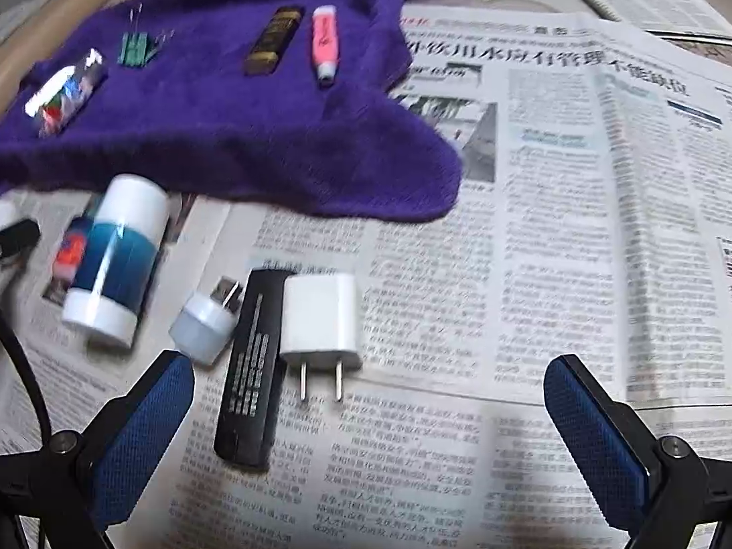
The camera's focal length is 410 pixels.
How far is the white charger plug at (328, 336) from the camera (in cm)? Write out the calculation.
Actual span: about 2.8 cm
Edges: (279, 338), (360, 336)
Span in the image = sqrt((360 - 279)^2 + (338 - 336)^2) = 81 px
Distance from the camera = focal length * actual span / span in the image = 410 * 2.8 / 81 = 14.2 cm
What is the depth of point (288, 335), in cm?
13.6
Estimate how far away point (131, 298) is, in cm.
15.6
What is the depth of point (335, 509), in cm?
12.4
